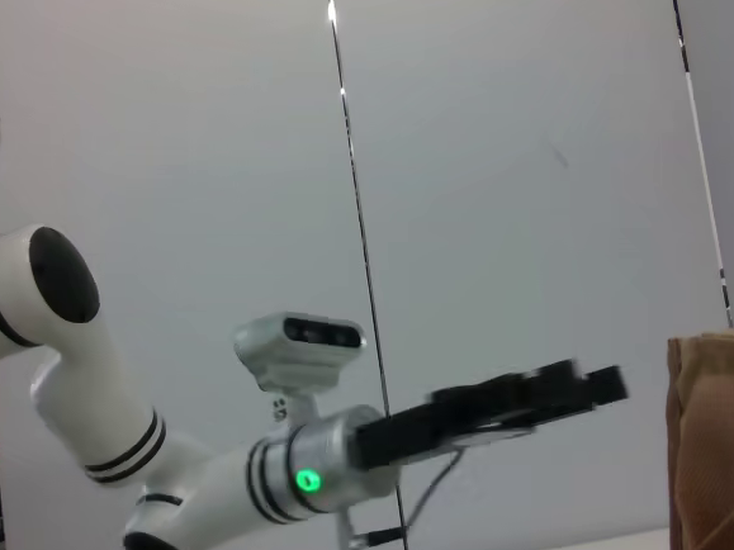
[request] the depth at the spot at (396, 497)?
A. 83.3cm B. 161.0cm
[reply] A
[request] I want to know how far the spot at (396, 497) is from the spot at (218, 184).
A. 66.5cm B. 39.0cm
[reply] B
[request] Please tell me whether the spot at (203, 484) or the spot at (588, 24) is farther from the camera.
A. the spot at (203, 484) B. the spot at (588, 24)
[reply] B
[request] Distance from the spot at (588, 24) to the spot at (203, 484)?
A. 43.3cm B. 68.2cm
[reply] B
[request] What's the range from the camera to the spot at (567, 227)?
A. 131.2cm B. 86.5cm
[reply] B
